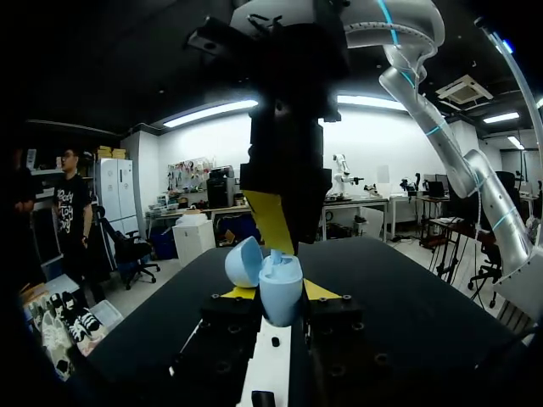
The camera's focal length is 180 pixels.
What's the camera depth reading for the pale blue earbud case seen at (278, 289) (metres)? Digits only.
Answer:
0.09
At what distance from the camera does point (422, 142) appear (metres)? Digits only.
Answer:
2.76
Depth reading at point (197, 144) (metres)? Digits only.
Answer:
3.09
Point (374, 257) or point (354, 292): which one is nearer the camera?
Answer:
point (354, 292)
Is point (387, 113) less than 1 meter from the camera? Write 1 for yes and 0 for no.
Answer:
0
From the pale blue earbud case seen at (278, 289), how far is point (354, 292) (metres)? Digits only.
Answer:
0.31
I want to know how far point (197, 144) is from point (422, 142). Answer in metres. Digits only.
Answer:
4.70
Is point (204, 127) more in the foreground than point (357, 256)? Write 1 for yes and 0 for no.
Answer:
0
